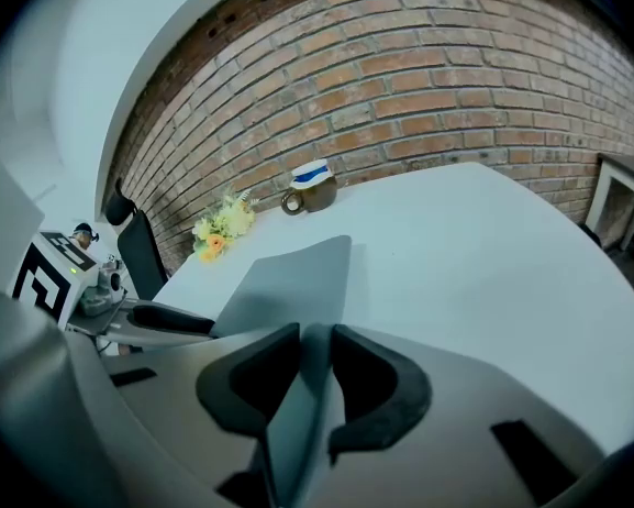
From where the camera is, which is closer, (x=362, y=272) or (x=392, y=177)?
(x=362, y=272)

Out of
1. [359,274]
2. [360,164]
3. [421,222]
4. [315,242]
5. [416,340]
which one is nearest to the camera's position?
[416,340]

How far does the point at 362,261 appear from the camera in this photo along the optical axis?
18.6 cm

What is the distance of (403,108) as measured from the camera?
0.32 m

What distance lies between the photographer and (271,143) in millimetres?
453

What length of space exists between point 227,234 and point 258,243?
102mm

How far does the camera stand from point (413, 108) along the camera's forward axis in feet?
1.01

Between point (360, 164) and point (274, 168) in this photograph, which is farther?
point (274, 168)

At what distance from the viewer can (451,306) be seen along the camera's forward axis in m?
0.11

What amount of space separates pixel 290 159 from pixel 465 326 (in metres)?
0.56

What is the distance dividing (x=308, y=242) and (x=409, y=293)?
0.538ft

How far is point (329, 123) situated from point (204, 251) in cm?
45.9

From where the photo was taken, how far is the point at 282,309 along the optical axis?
150 mm

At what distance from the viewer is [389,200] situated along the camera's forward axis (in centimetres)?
26.7

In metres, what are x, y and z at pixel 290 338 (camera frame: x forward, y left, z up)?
(0.092, 0.015, -0.049)

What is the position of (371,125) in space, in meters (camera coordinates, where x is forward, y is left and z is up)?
(0.368, -0.149, 0.347)

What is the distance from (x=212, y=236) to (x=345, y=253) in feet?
0.98

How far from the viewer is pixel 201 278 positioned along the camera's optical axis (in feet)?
0.98

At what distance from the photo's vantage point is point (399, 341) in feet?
0.38

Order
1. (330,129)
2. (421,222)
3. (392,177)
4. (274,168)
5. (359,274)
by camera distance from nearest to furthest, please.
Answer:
(359,274) → (421,222) → (392,177) → (330,129) → (274,168)

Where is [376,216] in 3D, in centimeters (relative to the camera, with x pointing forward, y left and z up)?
(24.6, -9.2, 5.9)

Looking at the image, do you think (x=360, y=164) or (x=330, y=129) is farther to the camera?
(x=360, y=164)

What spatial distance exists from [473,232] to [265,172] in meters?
0.58
